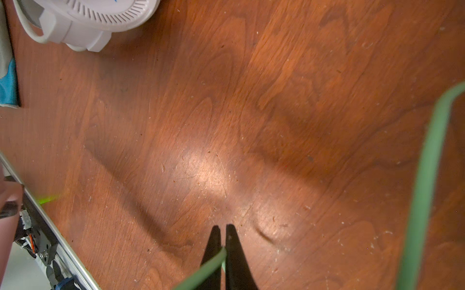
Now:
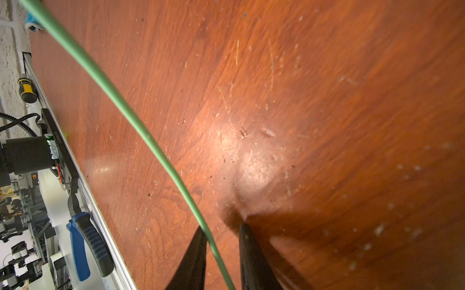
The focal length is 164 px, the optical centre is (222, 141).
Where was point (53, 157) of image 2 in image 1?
[25, 227]
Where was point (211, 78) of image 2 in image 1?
[194, 178]
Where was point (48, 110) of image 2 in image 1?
[13, 177]
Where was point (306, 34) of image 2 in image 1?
[239, 167]
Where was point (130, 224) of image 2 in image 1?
[127, 278]
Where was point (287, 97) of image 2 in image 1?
[235, 193]
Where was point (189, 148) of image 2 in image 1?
[181, 216]
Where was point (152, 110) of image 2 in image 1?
[151, 190]
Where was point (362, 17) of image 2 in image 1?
[257, 166]
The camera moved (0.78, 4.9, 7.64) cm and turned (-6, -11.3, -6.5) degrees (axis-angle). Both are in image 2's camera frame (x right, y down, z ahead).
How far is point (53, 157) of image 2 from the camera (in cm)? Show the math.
In image 1: (25, 227)
Lens distortion: small
With the camera's turn undone = (25, 227) rotated by (6, 11.3, 6.5) degrees = (89, 177)
Parallax in x = 89 - 53 = 36 px
Pixels from centre = 89 - 222 = -133 px
Depth = (focal length × move right - pixels from centre × move ahead) / parallax = (164 × 0.78 - (-133) × 7.64) / 36 = (127.92 - (-1016.12)) / 36 = 1144.04 / 36 = 31.8 cm
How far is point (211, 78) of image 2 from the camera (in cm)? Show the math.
In image 1: (194, 178)
Lens distortion: small
With the camera's turn undone = (194, 178) rotated by (6, 11.3, 6.5) degrees = (224, 158)
Parallax in y = 158 - 78 = 80 px
Pixels from centre = 158 - 141 = 17 px
Depth = (focal length × move down - pixels from centre × move ahead) / parallax = (164 × 4.9 - 17 × 7.64) / 80 = (803.6 - 129.88) / 80 = 673.72 / 80 = 8.4 cm
